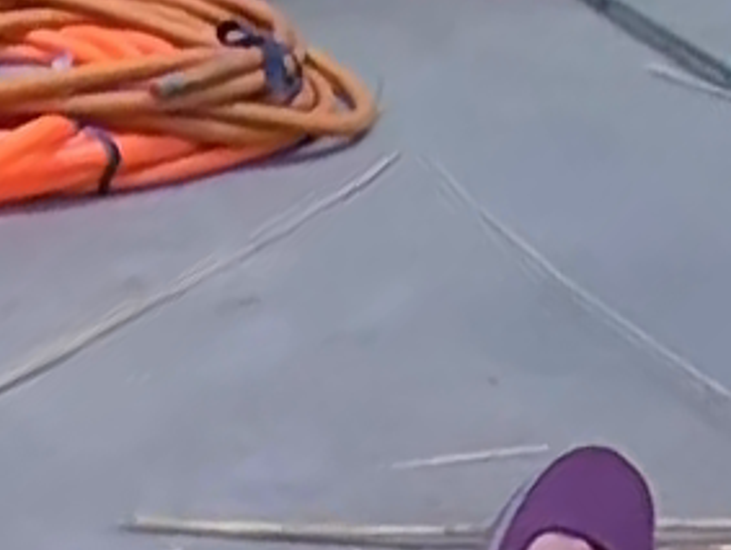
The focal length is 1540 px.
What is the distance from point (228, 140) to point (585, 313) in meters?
0.513

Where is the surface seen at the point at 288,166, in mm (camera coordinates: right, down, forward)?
(-85, -118, 1699)

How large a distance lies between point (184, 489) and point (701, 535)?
1.176ft

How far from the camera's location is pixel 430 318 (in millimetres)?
1312

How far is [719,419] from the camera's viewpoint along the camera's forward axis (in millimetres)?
1178

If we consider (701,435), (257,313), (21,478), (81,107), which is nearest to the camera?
(21,478)

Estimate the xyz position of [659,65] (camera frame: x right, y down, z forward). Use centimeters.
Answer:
(41.1, -29.1, 220.1)

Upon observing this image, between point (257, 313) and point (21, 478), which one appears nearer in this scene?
point (21, 478)

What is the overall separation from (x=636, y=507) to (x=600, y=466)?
3.1cm

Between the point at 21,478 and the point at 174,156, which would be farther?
the point at 174,156

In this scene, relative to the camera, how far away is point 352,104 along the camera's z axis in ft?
6.008

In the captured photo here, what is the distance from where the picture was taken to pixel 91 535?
1.050m

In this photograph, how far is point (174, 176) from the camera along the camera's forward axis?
1625mm

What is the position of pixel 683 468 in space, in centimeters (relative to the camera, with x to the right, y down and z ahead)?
(24.8, 15.2, 121.4)

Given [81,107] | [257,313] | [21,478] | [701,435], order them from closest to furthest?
1. [21,478]
2. [701,435]
3. [257,313]
4. [81,107]

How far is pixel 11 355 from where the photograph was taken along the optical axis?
1.228 metres

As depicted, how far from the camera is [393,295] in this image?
1322 mm

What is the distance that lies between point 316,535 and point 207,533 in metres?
0.075

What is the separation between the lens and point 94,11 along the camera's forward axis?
6.307 feet

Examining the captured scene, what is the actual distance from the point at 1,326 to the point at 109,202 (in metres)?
0.315

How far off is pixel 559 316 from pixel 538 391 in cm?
6.7

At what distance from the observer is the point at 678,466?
1219mm

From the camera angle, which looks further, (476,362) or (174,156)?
(174,156)
